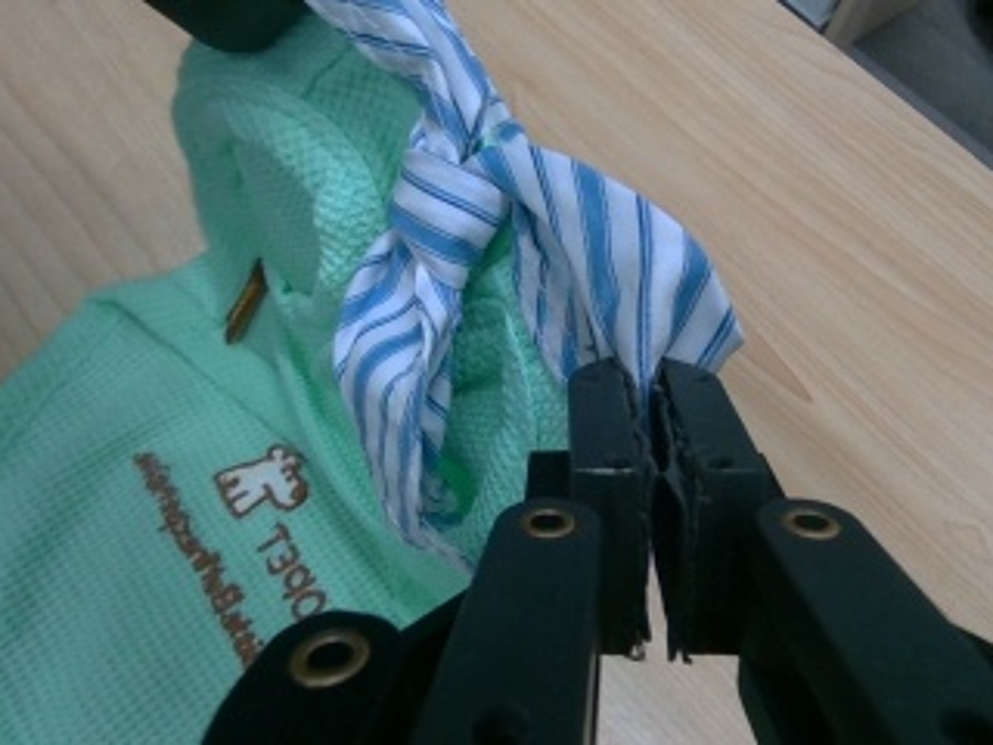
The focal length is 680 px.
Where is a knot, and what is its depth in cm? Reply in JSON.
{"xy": [451, 209], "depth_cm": 10.1}
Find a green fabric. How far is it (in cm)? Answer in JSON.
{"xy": [122, 566], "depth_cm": 17.6}
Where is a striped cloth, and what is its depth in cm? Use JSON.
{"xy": [622, 296], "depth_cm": 9.5}
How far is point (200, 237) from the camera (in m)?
0.234
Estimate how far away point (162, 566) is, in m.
0.177
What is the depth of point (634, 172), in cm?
28.9
